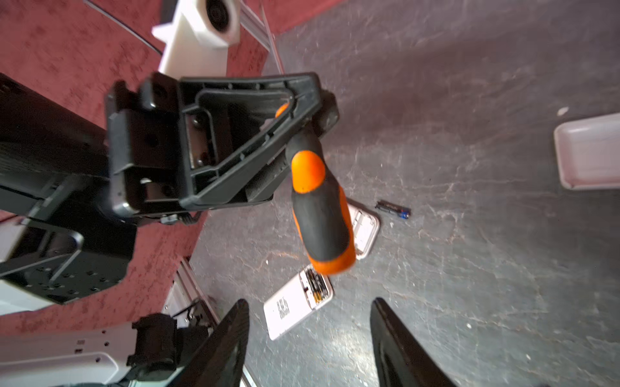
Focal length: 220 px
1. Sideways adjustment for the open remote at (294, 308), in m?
0.014 m to the left.
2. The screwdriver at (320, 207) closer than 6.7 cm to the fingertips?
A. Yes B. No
A
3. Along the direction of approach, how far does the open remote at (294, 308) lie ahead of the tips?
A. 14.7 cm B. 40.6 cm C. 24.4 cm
A
